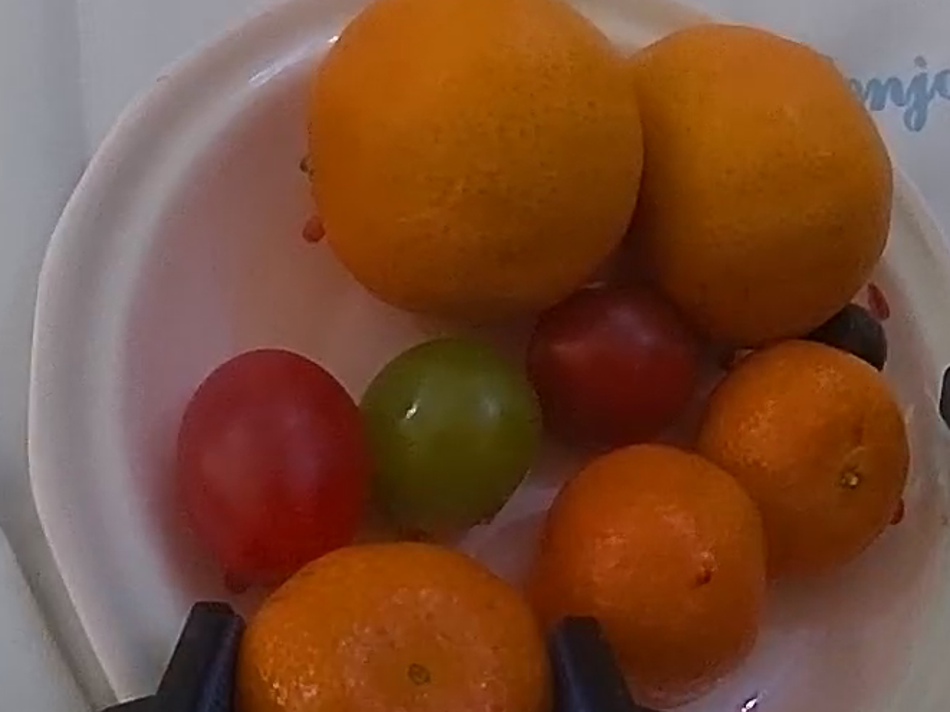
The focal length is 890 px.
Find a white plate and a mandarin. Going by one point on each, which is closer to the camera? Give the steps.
White plate: pixel (101, 297), depth: about 14.0 cm
Mandarin: pixel (395, 699), depth: about 9.8 cm
Depths: 9.8 < 14.0
Closer to the camera: mandarin
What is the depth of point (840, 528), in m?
0.146
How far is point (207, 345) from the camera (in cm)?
15.5
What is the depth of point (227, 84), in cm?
15.6
